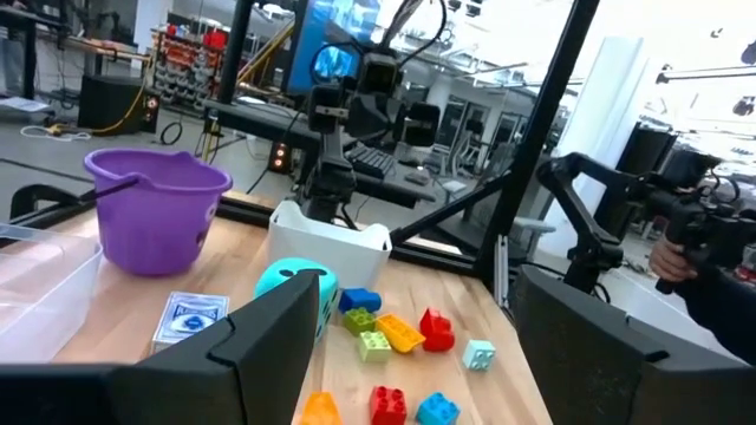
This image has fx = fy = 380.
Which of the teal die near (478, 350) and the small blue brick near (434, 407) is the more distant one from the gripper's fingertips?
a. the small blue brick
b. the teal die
b. the teal die

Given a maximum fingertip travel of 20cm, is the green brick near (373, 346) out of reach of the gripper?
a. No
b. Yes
b. Yes

